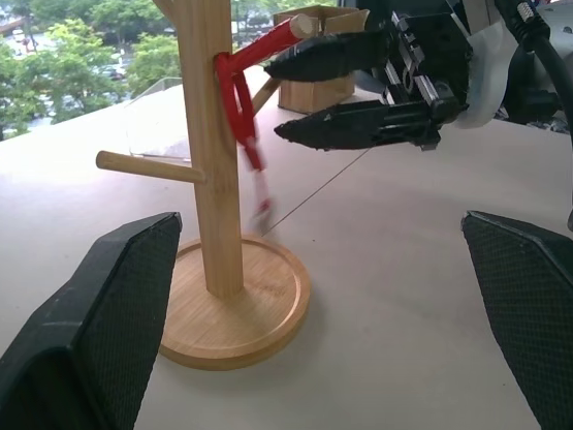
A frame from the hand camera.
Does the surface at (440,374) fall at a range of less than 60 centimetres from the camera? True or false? true
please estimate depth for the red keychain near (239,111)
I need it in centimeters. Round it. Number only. 20
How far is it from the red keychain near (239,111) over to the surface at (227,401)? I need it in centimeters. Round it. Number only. 17
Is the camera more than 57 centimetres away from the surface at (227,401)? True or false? false
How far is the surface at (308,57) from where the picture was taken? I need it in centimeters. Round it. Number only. 23
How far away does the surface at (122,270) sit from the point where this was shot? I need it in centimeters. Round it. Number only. 7
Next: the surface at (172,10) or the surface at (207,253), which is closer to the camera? surface at (172,10)
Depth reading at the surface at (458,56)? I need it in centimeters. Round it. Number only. 22
